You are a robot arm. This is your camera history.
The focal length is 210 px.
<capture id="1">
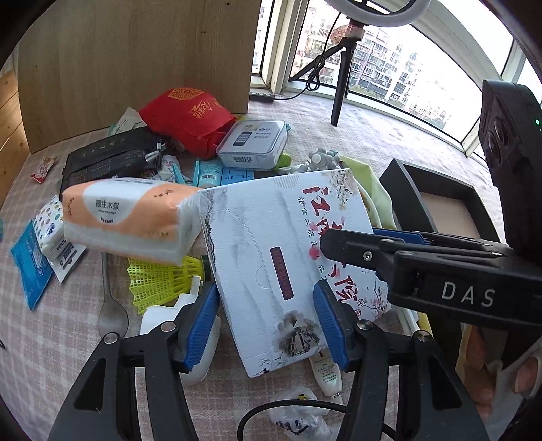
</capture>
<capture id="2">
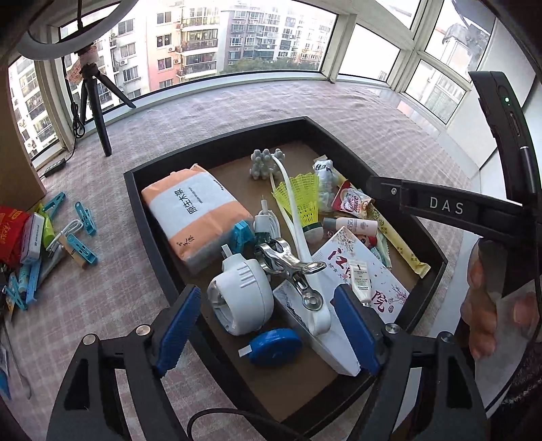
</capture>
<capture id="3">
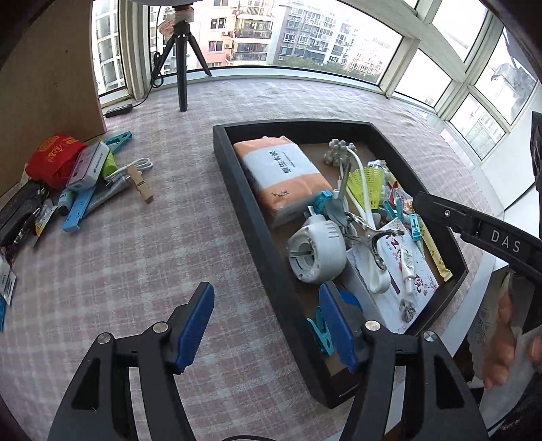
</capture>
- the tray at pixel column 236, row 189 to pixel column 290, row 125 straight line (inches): 6.2
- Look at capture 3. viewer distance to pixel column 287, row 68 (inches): 19.1
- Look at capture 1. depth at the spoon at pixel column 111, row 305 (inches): 5.5
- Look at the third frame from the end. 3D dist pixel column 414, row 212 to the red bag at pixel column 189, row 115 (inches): 11.8
